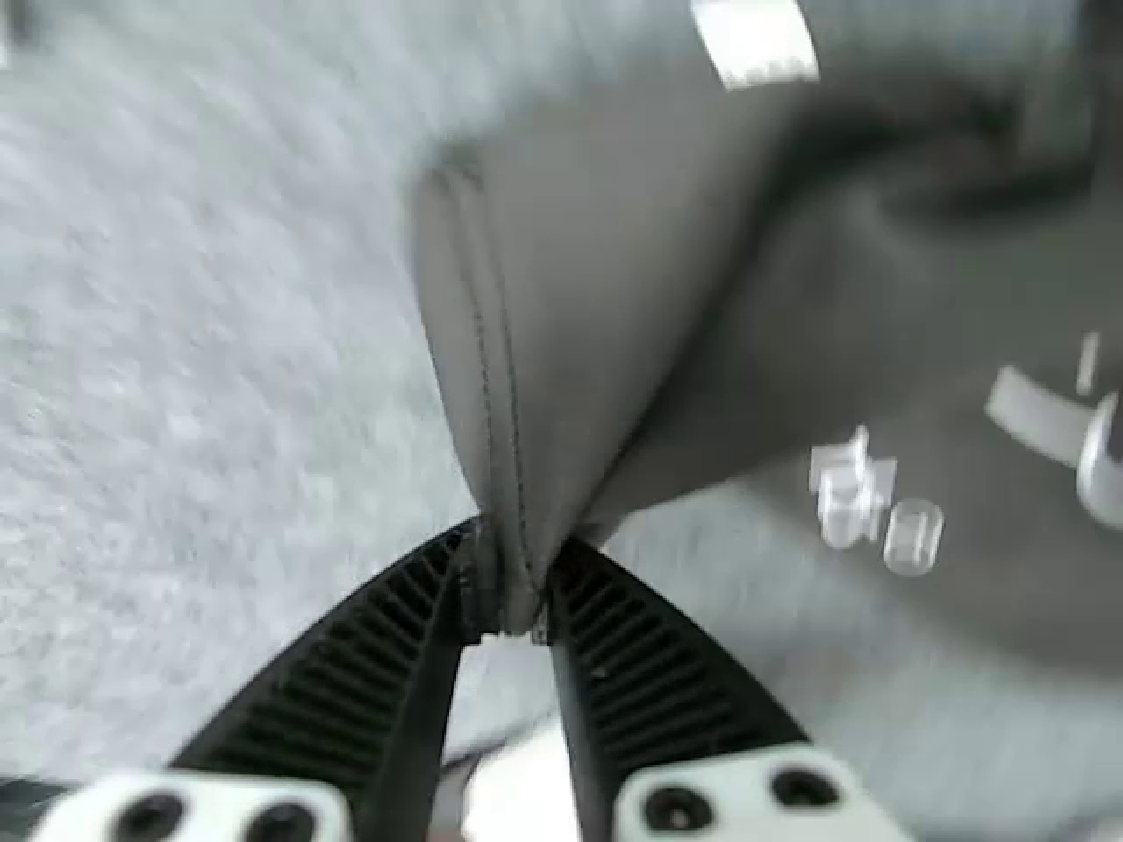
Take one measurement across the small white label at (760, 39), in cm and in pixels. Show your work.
Physical size ≈ 2.0 cm
Opposite edges: (705, 45), (810, 34)
Size in the image = √((810 - 705)² + (45 - 34)²) = 106 px
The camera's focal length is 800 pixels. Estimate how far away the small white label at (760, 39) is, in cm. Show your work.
Depth = focal length × physical size / size in the image = 800 × 2.0 / 106 = 15.1 cm
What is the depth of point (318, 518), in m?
0.210
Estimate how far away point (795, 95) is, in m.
0.155
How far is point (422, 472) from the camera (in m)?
0.203
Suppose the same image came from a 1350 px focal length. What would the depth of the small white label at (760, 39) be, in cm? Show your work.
Depth = focal length × physical size / size in the image = 1350 × 2.0 / 106 = 25.5 cm
